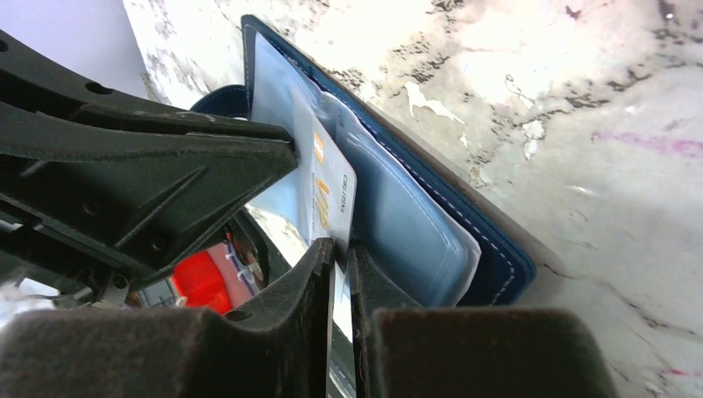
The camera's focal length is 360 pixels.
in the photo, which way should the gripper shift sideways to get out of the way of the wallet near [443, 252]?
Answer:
left
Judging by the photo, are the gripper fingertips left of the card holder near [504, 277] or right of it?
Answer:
left
